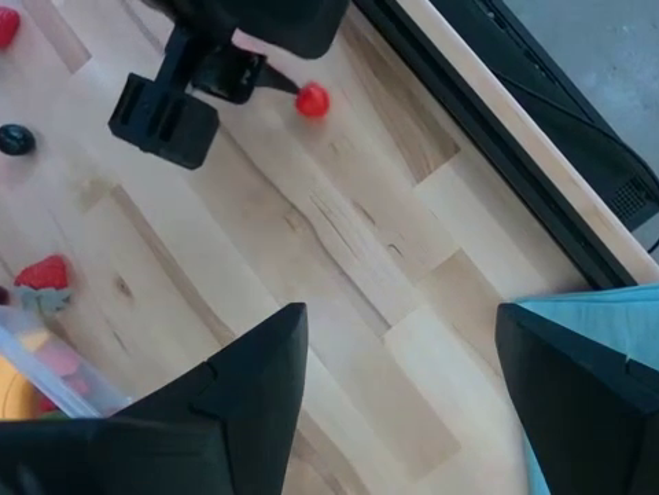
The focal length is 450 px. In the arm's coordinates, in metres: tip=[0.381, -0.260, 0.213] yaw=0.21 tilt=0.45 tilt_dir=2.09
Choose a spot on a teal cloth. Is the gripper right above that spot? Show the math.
Teal cloth: at (643, 321)
Spot straight below the gripper: (429, 290)
Offset right in the image ≈ 0.135 m
Offset up in the image ≈ -0.018 m
Image right, in the arm's axes = (cos(yaw), sin(yaw)) = (cos(0.21), sin(0.21)) = (0.978, 0.208)
Image up, in the arm's axes = (-sin(yaw), cos(yaw)) = (-0.208, 0.978)
Move = offset right × image right + offset up × image up = 0.135 × (0.978, 0.208) + (-0.018) × (-0.208, 0.978) = (0.136, 0.010) m
New position = tip + move = (0.381, -0.260) + (0.136, 0.010) = (0.517, -0.250) m
Length of the move = √(0.136² + 0.010²) = 0.136 m
Lined up (within 0.02 m)? 0.136 ≥ 0.02, so no
